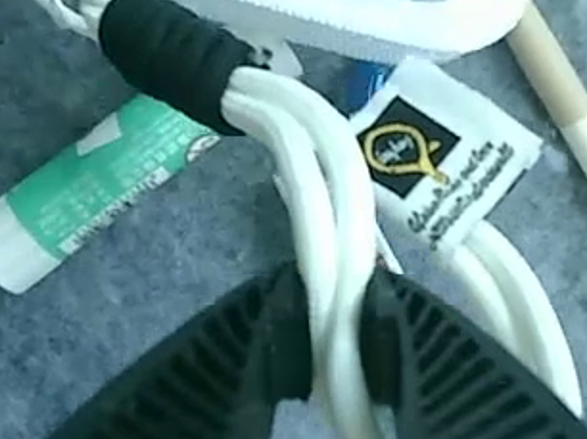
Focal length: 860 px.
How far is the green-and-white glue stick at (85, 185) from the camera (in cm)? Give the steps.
Real size ~ 1.7 cm
Edges: (62, 154), (110, 219)
Apparent size = sqrt((110 - 62)**2 + (219 - 154)**2) = 81 px
Depth = focal length * real size / apparent size = 860 * 1.7 / 81 = 18.0 cm
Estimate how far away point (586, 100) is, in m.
0.218
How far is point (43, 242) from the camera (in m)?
0.186
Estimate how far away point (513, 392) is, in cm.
9.9
